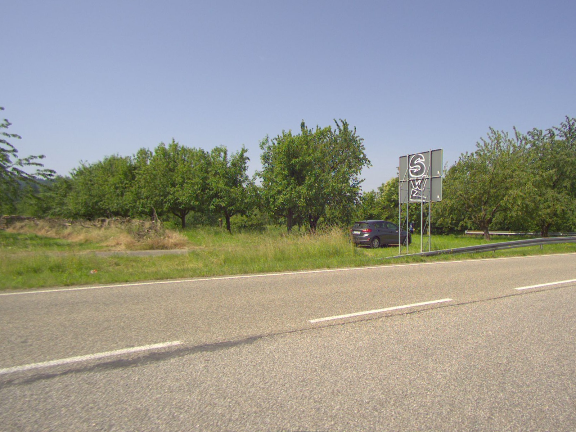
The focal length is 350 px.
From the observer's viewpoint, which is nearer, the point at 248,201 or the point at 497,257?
the point at 497,257

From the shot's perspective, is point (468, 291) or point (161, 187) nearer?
point (468, 291)

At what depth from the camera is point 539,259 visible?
12.6 metres

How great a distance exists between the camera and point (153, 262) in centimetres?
1112

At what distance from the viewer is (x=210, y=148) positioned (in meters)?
26.6

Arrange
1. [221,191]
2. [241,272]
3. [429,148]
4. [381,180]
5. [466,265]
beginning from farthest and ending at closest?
[381,180], [221,191], [429,148], [466,265], [241,272]

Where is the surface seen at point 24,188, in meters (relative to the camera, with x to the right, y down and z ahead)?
(-11.51, -1.15, 16.14)

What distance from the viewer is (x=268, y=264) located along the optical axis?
9.85 metres

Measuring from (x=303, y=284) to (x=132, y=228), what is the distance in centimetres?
1311

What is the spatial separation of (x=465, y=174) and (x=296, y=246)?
19.8 metres

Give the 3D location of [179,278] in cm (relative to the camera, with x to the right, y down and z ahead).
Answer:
(-242, 135, 802)

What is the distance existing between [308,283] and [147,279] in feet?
11.8

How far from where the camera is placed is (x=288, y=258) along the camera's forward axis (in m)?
11.4

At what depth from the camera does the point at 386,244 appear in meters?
18.9

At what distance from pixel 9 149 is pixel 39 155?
1.63m

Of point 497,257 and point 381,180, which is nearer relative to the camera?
point 497,257

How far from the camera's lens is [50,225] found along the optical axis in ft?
90.9

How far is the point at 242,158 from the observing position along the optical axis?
25.8 meters

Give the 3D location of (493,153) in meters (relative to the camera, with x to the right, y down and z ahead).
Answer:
(16.56, -4.80, 27.72)

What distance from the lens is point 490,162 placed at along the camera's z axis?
2452cm

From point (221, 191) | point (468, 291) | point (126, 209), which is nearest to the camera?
point (468, 291)

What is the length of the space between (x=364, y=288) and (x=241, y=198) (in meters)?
14.4

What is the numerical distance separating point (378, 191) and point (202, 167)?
4719cm
